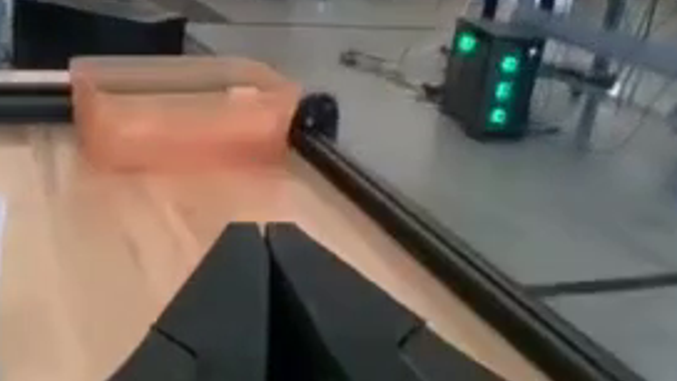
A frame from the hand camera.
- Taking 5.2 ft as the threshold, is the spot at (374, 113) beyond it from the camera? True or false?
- True.
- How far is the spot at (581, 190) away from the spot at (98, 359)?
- About 10.0 ft.
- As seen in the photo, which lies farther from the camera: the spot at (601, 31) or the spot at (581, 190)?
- The spot at (601, 31).
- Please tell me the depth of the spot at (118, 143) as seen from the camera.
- About 2.1 ft.
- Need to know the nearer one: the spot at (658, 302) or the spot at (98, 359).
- The spot at (98, 359).
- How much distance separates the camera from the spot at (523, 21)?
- About 13.1 ft.
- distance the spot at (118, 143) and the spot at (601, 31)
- About 11.3 ft.
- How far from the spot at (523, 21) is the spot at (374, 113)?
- About 2.8 ft.
